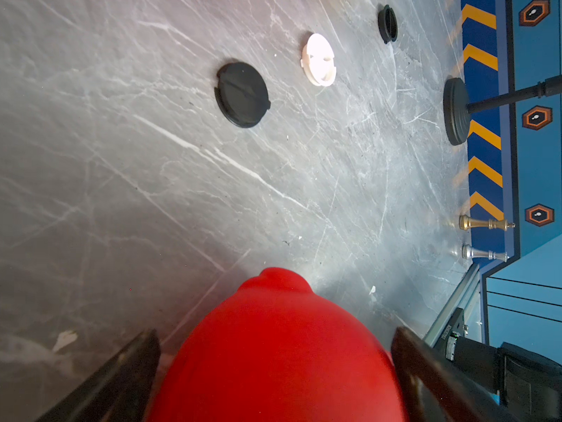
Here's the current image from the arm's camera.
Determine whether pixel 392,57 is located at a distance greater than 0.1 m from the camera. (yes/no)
Yes
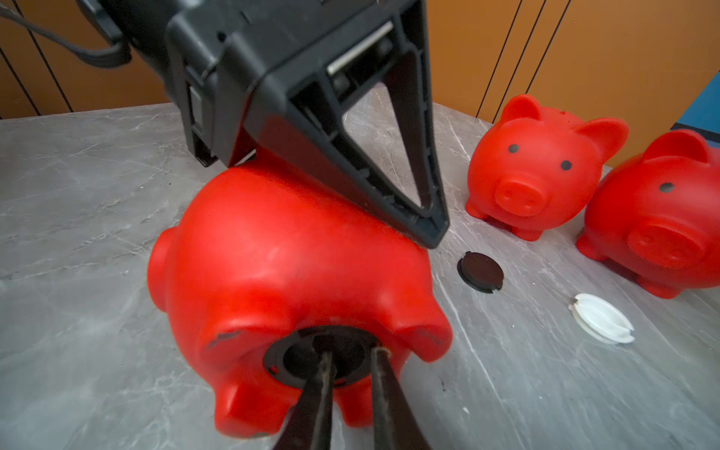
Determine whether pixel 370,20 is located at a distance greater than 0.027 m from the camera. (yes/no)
Yes
